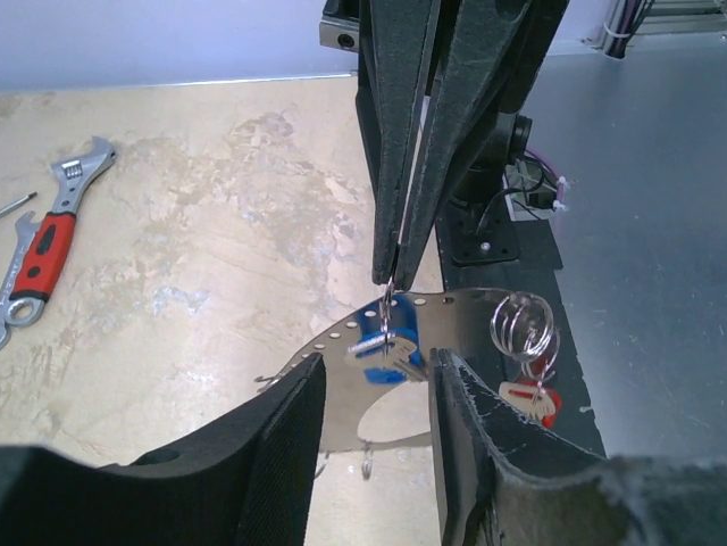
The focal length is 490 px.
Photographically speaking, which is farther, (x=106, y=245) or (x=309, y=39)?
(x=309, y=39)

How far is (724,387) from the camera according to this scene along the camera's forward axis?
407mm

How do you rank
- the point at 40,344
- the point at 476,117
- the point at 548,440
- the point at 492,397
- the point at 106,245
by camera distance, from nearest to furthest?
the point at 548,440 < the point at 492,397 < the point at 476,117 < the point at 40,344 < the point at 106,245

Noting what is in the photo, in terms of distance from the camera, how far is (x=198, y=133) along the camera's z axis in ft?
2.113

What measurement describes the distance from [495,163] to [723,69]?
1.472 feet

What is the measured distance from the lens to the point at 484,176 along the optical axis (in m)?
0.511

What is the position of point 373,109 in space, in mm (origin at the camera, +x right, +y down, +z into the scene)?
(3, -52, 158)

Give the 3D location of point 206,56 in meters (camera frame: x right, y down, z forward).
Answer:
(-0.224, -0.310, 0.724)

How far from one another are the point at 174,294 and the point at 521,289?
352 mm

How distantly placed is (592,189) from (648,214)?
0.218 feet

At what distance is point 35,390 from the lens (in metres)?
0.463

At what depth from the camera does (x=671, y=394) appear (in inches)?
16.04

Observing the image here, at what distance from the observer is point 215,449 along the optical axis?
0.263 feet

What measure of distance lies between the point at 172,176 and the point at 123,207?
6.5 centimetres

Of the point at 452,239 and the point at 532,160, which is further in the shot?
the point at 532,160

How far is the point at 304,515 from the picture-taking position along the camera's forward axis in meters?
0.118

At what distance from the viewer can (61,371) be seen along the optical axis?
47.2 centimetres
